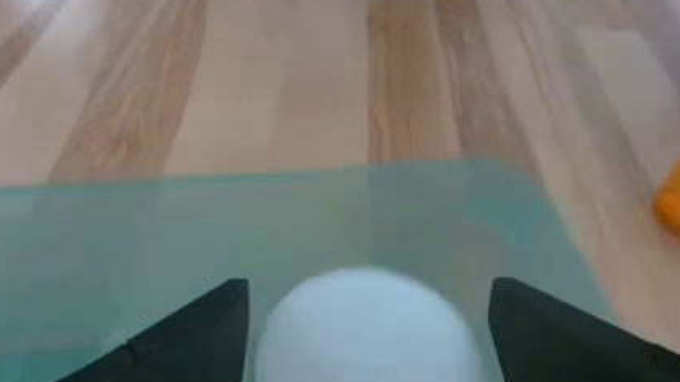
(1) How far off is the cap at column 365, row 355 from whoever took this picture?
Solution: The depth is 0.094m.
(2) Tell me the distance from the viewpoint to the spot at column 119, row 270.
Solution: Close to 0.185m.
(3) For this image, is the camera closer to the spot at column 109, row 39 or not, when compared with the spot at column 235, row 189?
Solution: No.
